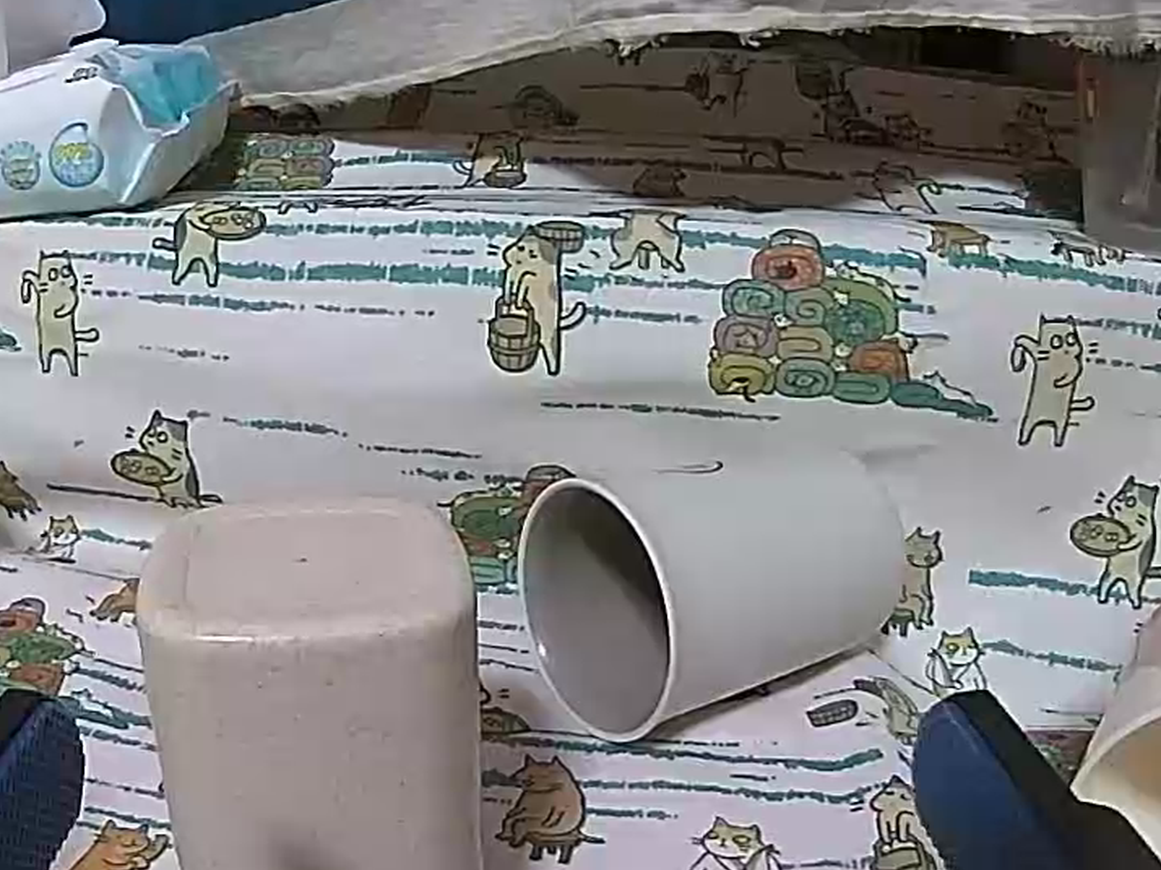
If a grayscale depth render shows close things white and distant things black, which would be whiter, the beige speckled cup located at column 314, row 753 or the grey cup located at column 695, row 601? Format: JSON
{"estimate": "the beige speckled cup"}
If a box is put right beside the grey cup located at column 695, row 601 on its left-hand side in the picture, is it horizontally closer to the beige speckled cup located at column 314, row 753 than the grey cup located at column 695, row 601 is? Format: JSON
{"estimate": "yes"}
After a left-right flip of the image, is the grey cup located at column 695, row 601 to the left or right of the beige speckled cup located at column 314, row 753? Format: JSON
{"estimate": "left"}
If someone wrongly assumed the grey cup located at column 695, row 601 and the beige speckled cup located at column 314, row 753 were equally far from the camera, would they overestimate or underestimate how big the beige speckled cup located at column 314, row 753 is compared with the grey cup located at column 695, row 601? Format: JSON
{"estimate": "overestimate"}
